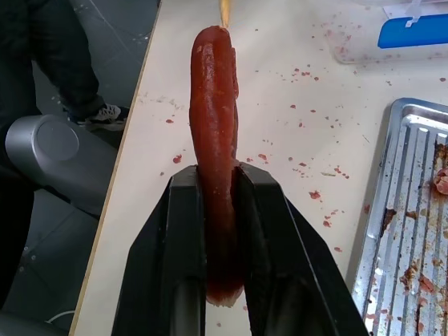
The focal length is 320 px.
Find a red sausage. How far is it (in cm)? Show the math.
Pixel: (215, 89)
Endpoints: (211, 26), (219, 305)
Span in pixels = √((219 - 211)² + (305 - 26)²) = 279 px
Actual span ≈ 8.1 cm
Depth = focal length · actual span / span in pixels = 320 · 8.1 / 279 = 9.3 cm
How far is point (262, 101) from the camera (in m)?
0.256
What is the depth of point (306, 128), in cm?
23.9
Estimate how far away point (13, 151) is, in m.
0.369
